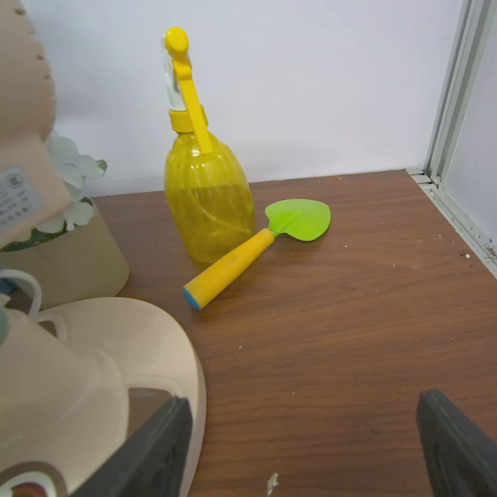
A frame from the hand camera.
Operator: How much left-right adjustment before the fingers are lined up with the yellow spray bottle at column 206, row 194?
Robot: left 3.1 inches
